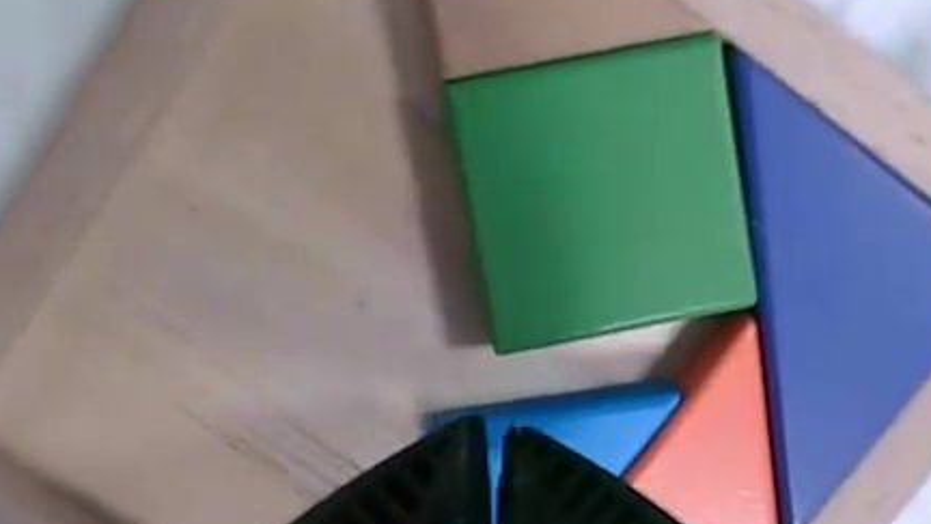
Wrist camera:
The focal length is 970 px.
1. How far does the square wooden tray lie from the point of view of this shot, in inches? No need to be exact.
Maybe 5 inches.
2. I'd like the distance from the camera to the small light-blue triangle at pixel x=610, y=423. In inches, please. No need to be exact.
I'd say 5 inches.
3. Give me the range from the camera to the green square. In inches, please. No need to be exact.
About 5 inches.
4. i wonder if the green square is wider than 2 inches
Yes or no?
No.
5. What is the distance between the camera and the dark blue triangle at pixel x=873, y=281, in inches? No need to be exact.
5 inches from the camera.
